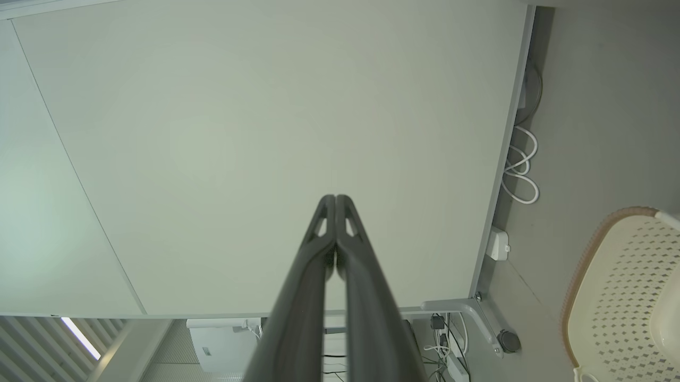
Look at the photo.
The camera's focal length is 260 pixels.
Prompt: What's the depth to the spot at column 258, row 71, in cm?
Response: Roughly 57.4 cm

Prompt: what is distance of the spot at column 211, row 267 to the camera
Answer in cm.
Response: Roughly 81.6 cm

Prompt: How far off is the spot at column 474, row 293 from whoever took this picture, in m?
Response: Roughly 0.885 m

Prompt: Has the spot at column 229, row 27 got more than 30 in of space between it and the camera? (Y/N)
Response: N

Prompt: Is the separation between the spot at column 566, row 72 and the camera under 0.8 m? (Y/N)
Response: Y

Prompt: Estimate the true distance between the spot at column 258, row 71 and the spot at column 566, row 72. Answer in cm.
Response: Roughly 66.9 cm

